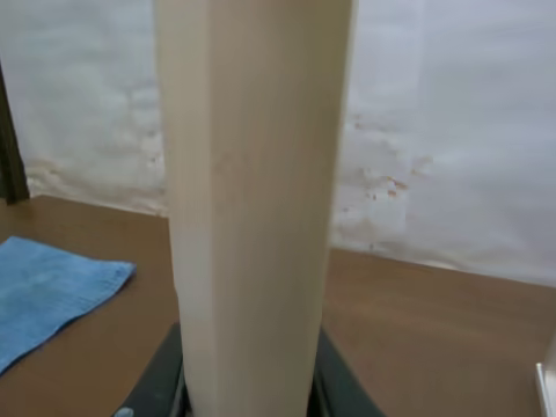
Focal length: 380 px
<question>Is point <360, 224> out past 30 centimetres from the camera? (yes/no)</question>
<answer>Yes.</answer>
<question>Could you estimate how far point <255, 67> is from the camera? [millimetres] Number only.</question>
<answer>48</answer>
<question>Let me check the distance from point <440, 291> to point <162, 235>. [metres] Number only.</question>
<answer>0.427</answer>
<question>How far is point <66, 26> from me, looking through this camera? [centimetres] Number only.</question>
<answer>67.0</answer>
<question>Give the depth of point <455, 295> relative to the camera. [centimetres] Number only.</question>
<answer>46.2</answer>
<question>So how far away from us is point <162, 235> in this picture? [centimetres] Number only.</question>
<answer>63.2</answer>
